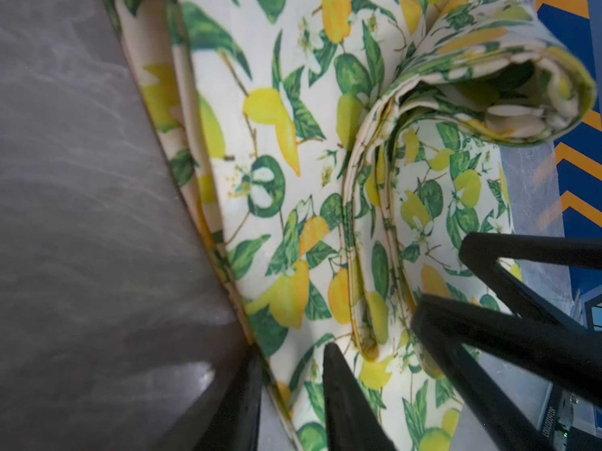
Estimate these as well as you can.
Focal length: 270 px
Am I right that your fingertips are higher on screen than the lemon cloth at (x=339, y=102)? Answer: no
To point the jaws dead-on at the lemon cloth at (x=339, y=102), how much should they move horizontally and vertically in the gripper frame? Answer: right 1.9 centimetres / up 7.4 centimetres
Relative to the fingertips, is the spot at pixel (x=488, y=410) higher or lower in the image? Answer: lower
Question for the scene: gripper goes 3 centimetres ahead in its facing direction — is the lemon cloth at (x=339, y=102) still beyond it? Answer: yes
